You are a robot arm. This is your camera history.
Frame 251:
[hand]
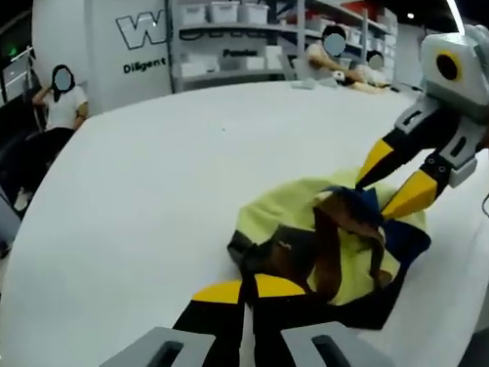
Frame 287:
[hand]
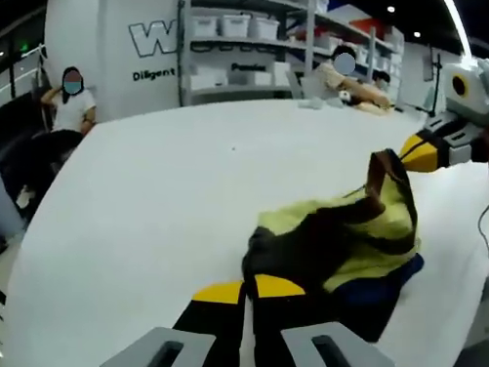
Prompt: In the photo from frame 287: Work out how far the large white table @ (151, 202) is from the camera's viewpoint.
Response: Roughly 31.7 cm from the viewpoint.

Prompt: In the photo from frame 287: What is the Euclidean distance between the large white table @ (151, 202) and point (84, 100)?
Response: Looks like 184.7 cm.

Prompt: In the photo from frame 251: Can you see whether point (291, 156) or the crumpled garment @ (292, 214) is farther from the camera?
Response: point (291, 156)

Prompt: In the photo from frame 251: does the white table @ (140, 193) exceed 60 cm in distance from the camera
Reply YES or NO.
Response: NO

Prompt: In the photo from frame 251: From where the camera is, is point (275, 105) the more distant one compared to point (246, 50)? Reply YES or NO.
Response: NO

